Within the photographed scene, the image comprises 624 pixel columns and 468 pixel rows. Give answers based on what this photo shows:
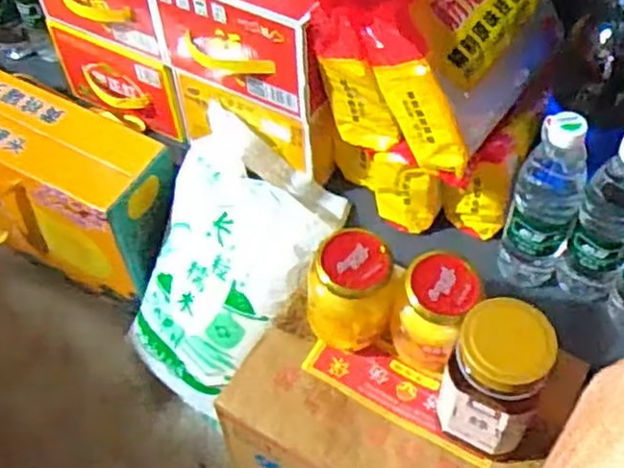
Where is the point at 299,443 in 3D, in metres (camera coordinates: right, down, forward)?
(-0.011, 0.194, 0.690)

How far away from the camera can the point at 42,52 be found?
1129 millimetres

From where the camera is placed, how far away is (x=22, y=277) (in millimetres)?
1159

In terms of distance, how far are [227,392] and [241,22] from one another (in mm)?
370

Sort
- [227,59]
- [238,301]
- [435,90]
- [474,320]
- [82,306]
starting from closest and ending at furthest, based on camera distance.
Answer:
[474,320] < [435,90] < [227,59] < [238,301] < [82,306]

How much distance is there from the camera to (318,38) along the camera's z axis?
2.302 feet

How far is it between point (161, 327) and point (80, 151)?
24.3cm

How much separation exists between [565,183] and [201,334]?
0.46 metres

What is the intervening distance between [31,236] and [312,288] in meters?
0.54

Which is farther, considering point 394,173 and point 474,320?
point 394,173

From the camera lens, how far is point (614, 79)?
2.148ft

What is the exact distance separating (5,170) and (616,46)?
0.73 metres

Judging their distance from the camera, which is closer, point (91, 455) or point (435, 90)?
point (435, 90)

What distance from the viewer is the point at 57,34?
37.64 inches

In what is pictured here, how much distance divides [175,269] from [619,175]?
523 mm

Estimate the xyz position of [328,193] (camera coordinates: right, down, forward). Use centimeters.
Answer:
(2.0, -4.9, 87.7)

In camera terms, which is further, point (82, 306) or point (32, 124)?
point (82, 306)

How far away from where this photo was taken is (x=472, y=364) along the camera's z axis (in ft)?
1.89

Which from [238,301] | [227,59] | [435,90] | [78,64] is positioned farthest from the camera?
[78,64]

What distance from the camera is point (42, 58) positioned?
1.14 m

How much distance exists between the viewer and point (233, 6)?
0.73 m

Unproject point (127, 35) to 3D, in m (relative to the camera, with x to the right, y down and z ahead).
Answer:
(-0.227, -0.245, 0.886)

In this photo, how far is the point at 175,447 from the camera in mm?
954
